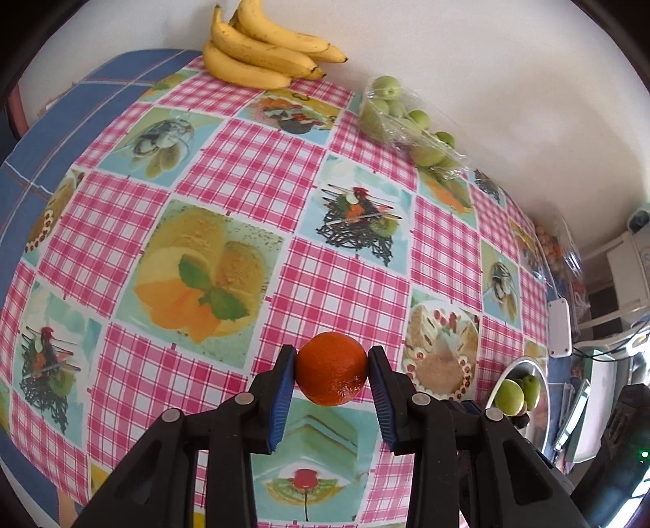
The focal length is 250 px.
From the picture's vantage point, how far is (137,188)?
169 millimetres

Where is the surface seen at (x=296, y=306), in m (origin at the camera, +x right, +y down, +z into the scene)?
(-0.026, 0.017, 0.195)

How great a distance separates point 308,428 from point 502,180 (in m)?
0.56

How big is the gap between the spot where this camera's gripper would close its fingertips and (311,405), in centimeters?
7.2

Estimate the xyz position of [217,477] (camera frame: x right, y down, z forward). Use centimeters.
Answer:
(-2.7, 4.6, 4.2)

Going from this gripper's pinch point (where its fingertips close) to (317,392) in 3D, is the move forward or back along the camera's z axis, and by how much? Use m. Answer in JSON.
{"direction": "back", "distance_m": 0.028}

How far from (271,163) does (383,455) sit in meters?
0.30

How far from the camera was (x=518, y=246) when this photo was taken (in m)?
0.36

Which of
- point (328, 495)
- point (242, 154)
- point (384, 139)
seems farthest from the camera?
point (384, 139)

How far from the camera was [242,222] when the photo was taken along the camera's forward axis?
198mm

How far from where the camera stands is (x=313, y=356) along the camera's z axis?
0.10 m

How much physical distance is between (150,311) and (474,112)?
1.733ft

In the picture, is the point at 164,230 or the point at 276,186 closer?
the point at 164,230

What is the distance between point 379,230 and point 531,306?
0.33m

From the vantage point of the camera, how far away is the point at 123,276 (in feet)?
0.49

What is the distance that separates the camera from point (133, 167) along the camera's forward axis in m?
0.17

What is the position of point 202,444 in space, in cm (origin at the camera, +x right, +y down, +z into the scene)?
(-4.1, 5.0, 6.0)

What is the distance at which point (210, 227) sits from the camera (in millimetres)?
187

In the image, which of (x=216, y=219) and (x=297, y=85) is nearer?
(x=216, y=219)

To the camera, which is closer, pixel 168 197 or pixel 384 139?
pixel 168 197

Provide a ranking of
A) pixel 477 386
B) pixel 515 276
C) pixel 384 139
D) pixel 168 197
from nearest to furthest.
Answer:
pixel 168 197, pixel 477 386, pixel 384 139, pixel 515 276

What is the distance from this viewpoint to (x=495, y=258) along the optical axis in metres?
0.32

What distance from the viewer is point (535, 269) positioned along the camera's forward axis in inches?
14.51

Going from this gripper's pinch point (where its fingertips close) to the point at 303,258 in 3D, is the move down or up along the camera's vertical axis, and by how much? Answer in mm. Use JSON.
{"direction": "up", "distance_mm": 57}

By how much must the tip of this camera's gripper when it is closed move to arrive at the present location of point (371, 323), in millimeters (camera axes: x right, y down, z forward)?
(37, -2, 83)

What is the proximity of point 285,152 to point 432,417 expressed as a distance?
0.26 m

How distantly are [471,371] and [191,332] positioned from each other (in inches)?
11.09
